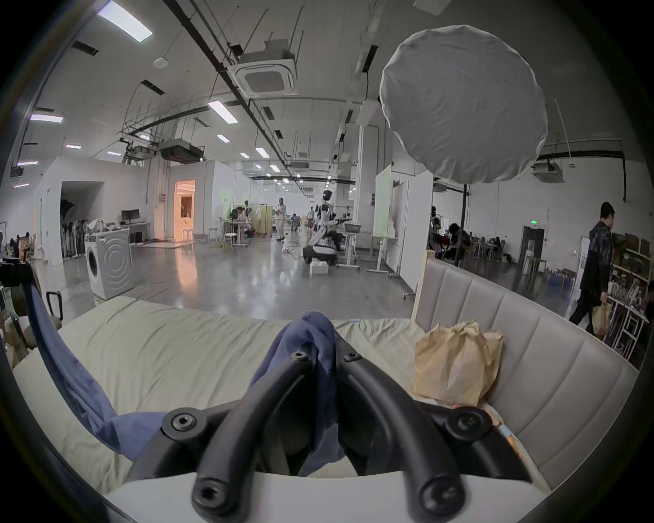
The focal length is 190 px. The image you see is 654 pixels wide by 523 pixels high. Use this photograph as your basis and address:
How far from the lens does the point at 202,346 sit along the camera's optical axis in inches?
24.49

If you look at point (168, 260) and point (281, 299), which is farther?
point (168, 260)

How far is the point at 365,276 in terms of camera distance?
341.7 cm

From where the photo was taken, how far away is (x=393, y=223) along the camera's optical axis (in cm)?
369.6

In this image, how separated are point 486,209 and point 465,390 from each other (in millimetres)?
8186

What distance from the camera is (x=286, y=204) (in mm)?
6515

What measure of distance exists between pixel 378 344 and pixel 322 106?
6756 millimetres

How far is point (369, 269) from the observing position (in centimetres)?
384.5

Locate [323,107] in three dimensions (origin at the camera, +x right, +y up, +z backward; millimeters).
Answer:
(-123, 4946, -4936)

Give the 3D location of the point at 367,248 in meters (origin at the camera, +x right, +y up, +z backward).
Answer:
(1.121, 0.384, -5.279)

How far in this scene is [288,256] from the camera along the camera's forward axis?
4.553 m

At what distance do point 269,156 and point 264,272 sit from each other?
17.706 feet

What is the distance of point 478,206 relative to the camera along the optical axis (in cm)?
613.6

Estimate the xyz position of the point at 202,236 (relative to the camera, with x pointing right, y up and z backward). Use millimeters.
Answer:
(-4416, 898, -5890)

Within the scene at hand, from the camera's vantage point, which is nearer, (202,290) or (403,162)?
(202,290)

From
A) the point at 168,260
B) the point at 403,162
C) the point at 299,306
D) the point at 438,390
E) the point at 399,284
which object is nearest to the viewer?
the point at 438,390

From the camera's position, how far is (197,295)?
214.0 centimetres

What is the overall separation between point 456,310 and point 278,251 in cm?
479.6

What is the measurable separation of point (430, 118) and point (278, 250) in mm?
4855

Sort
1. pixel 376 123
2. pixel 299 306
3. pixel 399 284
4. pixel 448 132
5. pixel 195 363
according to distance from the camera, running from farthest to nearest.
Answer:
1. pixel 376 123
2. pixel 399 284
3. pixel 299 306
4. pixel 448 132
5. pixel 195 363

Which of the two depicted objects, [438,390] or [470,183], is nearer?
[438,390]

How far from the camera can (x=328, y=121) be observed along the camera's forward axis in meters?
5.404

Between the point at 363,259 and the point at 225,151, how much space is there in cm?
655.2
